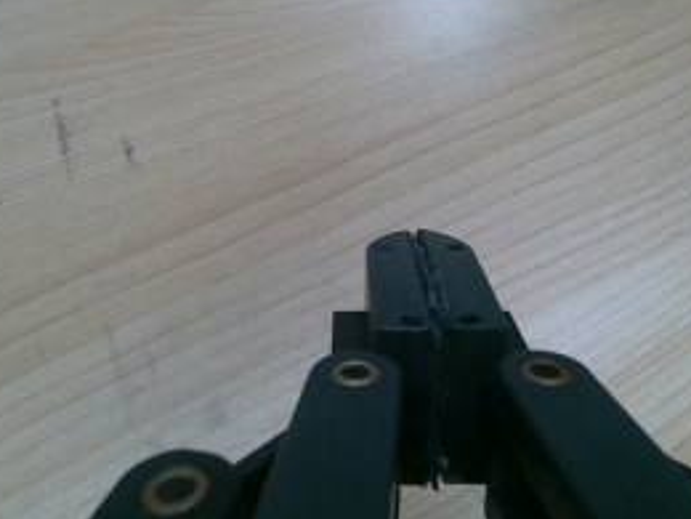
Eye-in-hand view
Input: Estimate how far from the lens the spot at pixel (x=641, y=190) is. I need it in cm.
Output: roughly 18.3 centimetres
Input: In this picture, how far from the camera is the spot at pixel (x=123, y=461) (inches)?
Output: roughly 5.8 inches
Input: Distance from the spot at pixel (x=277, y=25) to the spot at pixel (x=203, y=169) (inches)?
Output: roughly 3.0 inches
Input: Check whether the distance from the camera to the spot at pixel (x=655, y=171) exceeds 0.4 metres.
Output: no
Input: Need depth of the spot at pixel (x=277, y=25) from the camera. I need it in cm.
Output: roughly 23.2 centimetres
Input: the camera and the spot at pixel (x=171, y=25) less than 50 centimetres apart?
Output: yes
